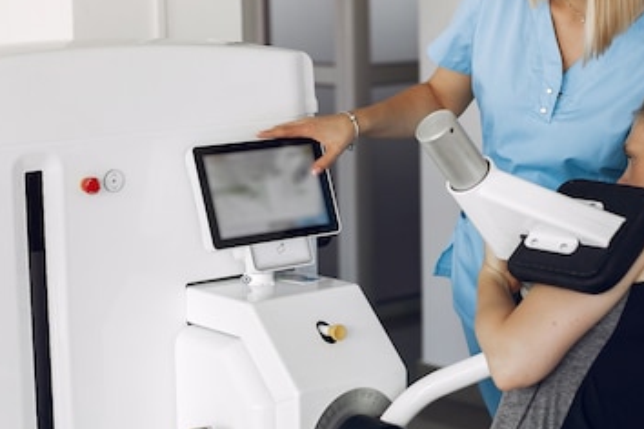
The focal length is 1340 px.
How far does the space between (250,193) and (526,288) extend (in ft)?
1.11

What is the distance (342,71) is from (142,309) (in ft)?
10.8

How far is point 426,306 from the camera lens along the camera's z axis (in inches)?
166

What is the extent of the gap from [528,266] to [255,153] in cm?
41

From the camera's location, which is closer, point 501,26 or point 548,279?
point 548,279

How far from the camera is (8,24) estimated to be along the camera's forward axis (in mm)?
2096

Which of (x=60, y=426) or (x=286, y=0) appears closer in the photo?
(x=60, y=426)

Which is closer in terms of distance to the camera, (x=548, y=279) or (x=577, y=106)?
(x=548, y=279)

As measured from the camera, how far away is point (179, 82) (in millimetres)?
1516

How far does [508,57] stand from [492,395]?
0.52 m

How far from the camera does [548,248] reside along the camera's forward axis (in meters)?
1.27

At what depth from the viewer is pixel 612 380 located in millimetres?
1343

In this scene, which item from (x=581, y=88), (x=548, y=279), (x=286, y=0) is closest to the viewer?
(x=548, y=279)

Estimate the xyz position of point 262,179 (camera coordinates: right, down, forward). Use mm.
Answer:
(-68, -41, 1546)

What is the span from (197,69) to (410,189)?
3.72 m

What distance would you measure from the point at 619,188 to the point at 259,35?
3.81 meters

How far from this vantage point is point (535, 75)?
1.99m

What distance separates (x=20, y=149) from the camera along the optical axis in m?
1.39

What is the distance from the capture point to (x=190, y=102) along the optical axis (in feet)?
5.00

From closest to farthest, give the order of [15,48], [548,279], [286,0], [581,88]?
[548,279]
[15,48]
[581,88]
[286,0]

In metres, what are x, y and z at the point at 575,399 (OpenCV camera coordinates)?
(0.26, 0.19, 1.36)

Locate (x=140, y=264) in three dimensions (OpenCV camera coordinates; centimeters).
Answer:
(-20, 6, 150)

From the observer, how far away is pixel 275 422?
1404mm
